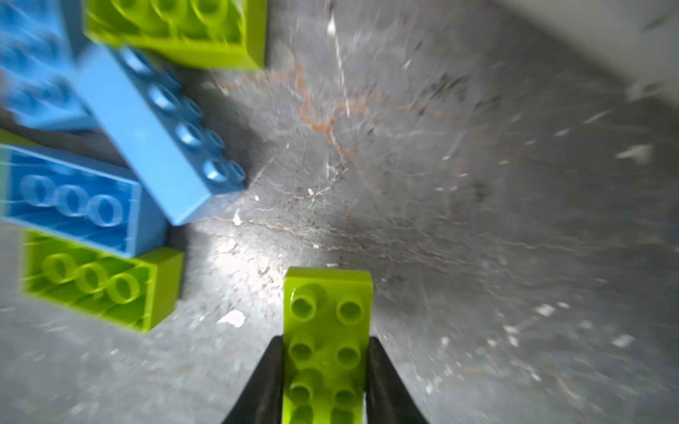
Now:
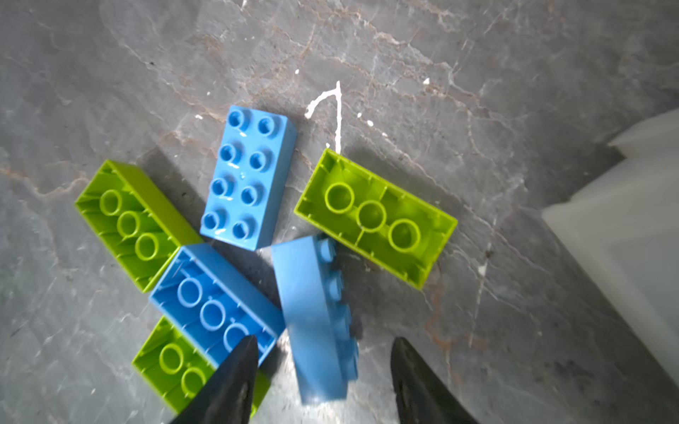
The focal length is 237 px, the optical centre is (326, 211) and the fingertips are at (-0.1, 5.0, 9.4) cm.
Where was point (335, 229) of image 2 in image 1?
[136, 32]
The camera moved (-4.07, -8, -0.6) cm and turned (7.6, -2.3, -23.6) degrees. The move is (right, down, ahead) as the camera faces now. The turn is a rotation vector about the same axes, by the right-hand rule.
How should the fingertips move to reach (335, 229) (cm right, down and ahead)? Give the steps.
Match in image 1: (136, 32)
Lens distortion: small
Without the rotation = (136, 32) rotated by (-7.6, 2.3, 23.6) degrees = (239, 30)
Parallax in y = 30 − 229 = -199 px
Pixels from centre = 30 − 211 = -181 px
Depth = (focal length × move down − pixels from centre × move ahead) ÷ parallax = (237 × (-8) − (-181) × (-0.6)) ÷ (-199) = (-1896 − 108.6) ÷ (-199) = -2004.6 ÷ (-199) = 10.1 cm
Right of the camera = (x − centre x) × depth ÷ focal length = (335 − 326) × 10.1 ÷ 237 = 0.4 cm
Down from the camera = (y − centre y) × depth ÷ focal length = (229 − 211) × 10.1 ÷ 237 = 0.8 cm
From the fingertips = (right, down, depth) − fingertips = (0.4, 0.8, 10.1) − (-0.1, 5.0, 9.4) = (0.5, -4.2, 0.7) cm
If I closed now, would that point be between the fingertips? no
